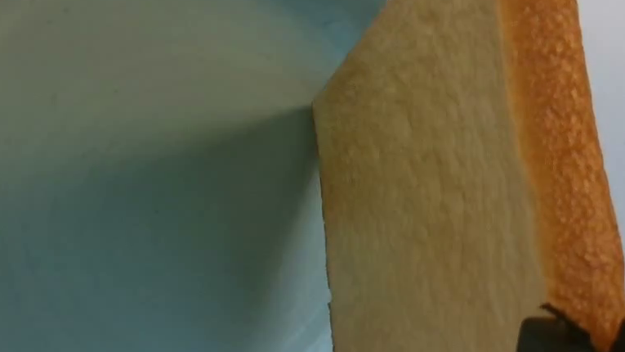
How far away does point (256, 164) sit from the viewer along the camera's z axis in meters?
0.237

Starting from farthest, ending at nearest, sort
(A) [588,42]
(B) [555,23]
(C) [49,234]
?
1. (A) [588,42]
2. (C) [49,234]
3. (B) [555,23]

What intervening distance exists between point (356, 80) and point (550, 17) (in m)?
0.080

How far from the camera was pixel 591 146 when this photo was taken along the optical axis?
0.121 meters

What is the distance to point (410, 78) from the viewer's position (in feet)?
0.555

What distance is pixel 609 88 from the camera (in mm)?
317

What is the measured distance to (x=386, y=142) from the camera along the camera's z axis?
184 mm

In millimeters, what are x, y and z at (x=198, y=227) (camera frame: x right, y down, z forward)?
(-36, 16, 228)

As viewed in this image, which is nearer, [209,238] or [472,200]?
[472,200]

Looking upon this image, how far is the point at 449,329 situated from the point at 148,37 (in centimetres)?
12.7

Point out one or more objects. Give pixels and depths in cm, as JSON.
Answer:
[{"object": "plate", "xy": [84, 211], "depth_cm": 21.3}, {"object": "slice", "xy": [426, 211], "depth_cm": 16.0}]

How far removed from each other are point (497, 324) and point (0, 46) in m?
0.150

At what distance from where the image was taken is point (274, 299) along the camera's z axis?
24.0 cm

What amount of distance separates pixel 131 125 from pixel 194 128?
0.020 meters

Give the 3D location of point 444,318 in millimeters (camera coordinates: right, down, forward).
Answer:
(27, 29, 152)

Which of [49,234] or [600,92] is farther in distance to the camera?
[600,92]

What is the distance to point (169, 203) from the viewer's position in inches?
8.82

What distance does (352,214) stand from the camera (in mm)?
211
